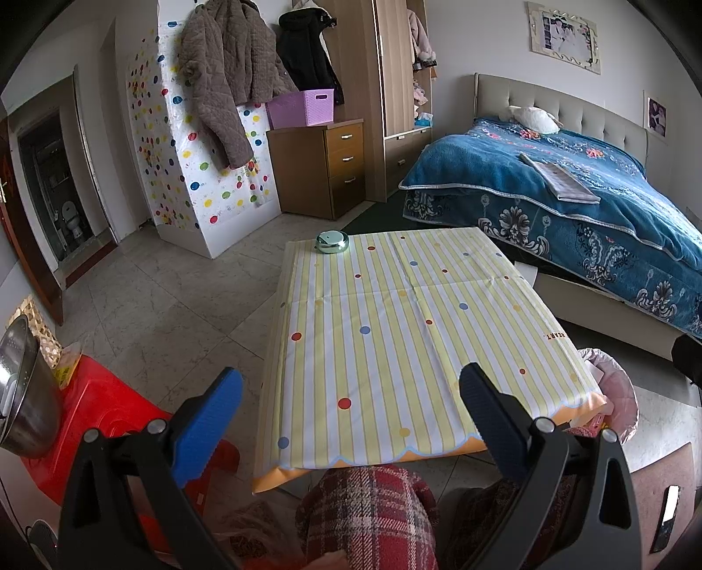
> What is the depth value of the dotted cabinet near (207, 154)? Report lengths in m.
1.12 m
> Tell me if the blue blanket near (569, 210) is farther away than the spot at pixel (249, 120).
no
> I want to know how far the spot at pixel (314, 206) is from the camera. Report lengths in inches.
63 in
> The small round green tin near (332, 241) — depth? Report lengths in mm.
538 mm
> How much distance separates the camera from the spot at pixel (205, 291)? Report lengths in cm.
120 cm
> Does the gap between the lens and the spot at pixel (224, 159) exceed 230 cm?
no
